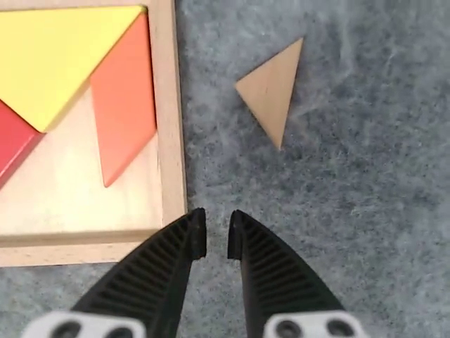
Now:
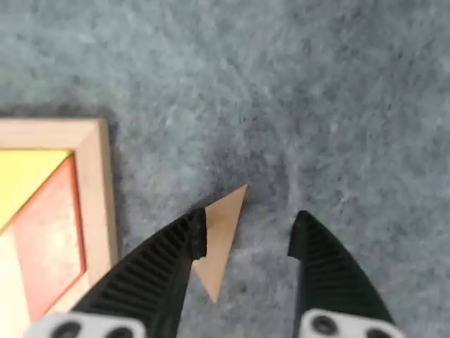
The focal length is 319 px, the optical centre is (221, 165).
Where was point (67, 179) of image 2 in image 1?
[140, 38]
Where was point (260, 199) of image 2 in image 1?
[313, 60]
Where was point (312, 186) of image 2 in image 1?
[361, 45]
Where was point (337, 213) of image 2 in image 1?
[385, 70]
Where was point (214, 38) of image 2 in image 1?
out of view
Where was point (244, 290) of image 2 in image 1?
[300, 156]
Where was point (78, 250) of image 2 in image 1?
[149, 110]
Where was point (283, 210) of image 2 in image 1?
[336, 68]
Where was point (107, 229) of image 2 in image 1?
[175, 87]
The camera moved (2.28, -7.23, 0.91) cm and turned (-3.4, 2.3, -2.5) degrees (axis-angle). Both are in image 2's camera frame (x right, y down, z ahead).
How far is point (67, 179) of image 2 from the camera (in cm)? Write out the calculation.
In image 1: (140, 38)
Lens distortion: small
Without the rotation = (140, 38) rotated by (3.4, -2.3, 2.5) degrees = (130, 10)
Disparity in y = 10 - 179 = -169 px
Pixels from centre = 10 - 165 = -155 px
Depth = (focal length * move down - pixels from centre * move ahead) / disparity = (319 * (-7.23) - (-155) * 0.91) / (-169) = (-2306.37 - (-141.05)) / (-169) = -2165.32 / (-169) = 12.8 cm
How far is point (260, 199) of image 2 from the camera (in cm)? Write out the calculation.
In image 1: (313, 60)
Lens distortion: small
Without the rotation = (313, 60) rotated by (3.4, -2.3, 2.5) degrees = (306, 44)
Disparity in y = 44 - 199 = -155 px
Pixels from centre = 44 - 165 = -121 px
Depth = (focal length * move down - pixels from centre * move ahead) / disparity = (319 * (-7.23) - (-121) * 0.91) / (-155) = (-2306.37 - (-110.11)) / (-155) = -2196.26 / (-155) = 14.2 cm
